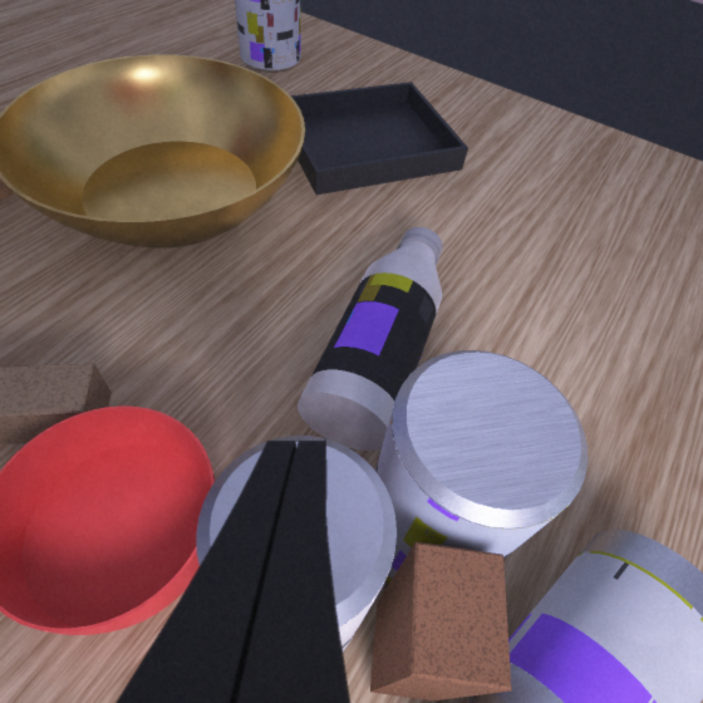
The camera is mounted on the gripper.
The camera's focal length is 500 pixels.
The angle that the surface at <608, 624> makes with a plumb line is 63°.
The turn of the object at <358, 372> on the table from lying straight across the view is 69°.
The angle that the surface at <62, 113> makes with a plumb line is 32°.
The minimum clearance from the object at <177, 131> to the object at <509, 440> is 0.18 meters.
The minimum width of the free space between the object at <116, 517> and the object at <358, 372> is 0.05 meters.
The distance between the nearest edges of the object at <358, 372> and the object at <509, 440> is 0.01 meters.
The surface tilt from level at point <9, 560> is 80°.
